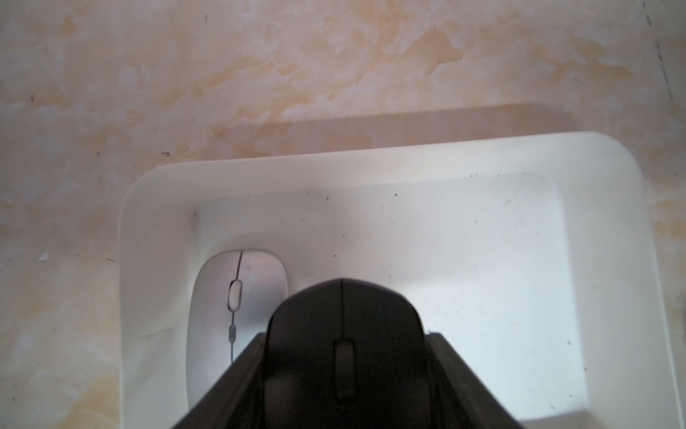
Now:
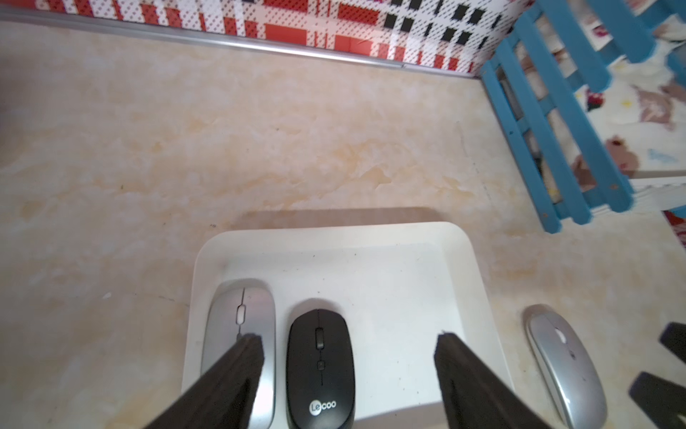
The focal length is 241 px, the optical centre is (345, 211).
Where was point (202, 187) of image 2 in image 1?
[143, 92]
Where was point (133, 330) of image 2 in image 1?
[83, 301]
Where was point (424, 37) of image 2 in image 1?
out of view
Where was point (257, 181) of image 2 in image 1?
[226, 74]
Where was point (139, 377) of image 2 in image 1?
[99, 359]
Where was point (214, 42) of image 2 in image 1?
out of view
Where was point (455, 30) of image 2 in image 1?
out of view
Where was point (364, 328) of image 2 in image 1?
hidden
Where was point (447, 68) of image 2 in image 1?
out of view
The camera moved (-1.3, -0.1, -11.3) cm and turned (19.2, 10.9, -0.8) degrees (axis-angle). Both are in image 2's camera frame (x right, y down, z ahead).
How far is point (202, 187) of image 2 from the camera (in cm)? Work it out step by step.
Match in image 1: (143, 92)
Lens distortion: small
Corrected for the turn = (143, 92) rotated by (-19.2, -10.9, 0.8) degrees = (82, 165)
Shift in x = 82 - 202 = -120 px
Pixels from centre = 82 - 345 = -263 px
Depth = (focal length · move right - pixels from centre · move ahead) / shift = (241 · (-1.3) - (-263) · (-11.3)) / (-120) = (-313.3 - 2971.9) / (-120) = -3285.2 / (-120) = 27.4 cm
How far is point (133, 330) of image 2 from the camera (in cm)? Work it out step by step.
Match in image 1: (83, 301)
Lens distortion: small, but non-square pixels can throw off triangulation
Depth by eye ≈ 20.9 cm
